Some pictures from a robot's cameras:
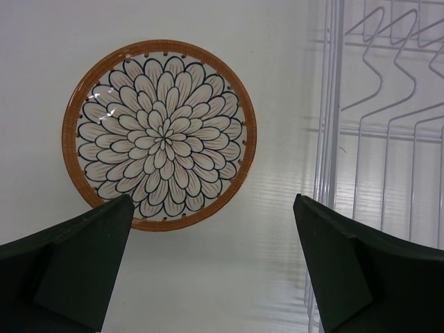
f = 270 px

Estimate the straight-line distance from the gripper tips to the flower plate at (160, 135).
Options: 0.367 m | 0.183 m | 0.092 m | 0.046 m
0.183 m

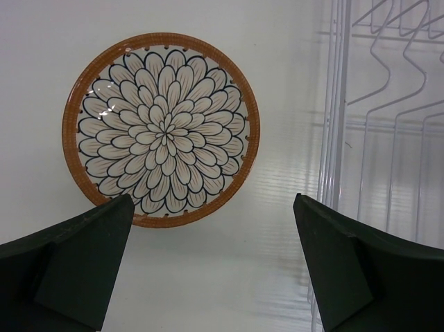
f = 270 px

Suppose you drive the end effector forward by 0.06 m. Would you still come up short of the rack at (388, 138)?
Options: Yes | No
Yes

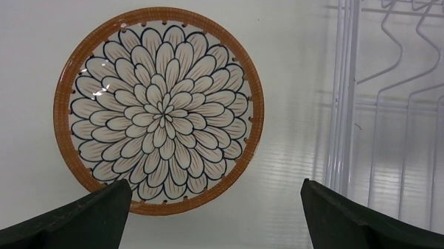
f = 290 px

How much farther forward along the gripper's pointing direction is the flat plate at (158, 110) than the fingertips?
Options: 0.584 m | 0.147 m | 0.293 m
0.147 m

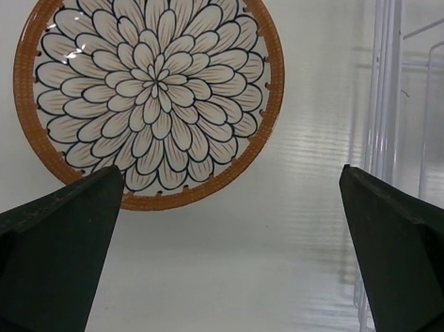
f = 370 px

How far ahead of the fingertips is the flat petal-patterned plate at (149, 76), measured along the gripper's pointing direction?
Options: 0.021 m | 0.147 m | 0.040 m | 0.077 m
0.147 m

